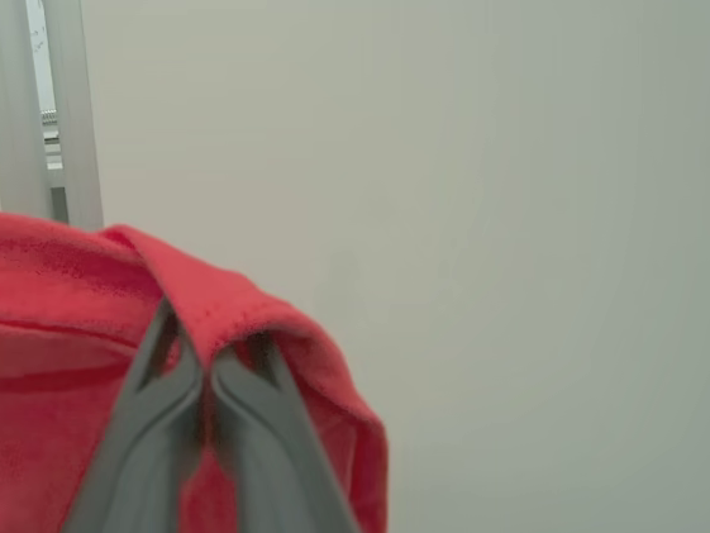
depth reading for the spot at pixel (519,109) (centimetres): 46
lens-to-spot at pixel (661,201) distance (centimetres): 48
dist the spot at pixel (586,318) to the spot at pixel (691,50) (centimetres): 19
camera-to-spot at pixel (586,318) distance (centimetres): 49
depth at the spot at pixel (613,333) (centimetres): 49
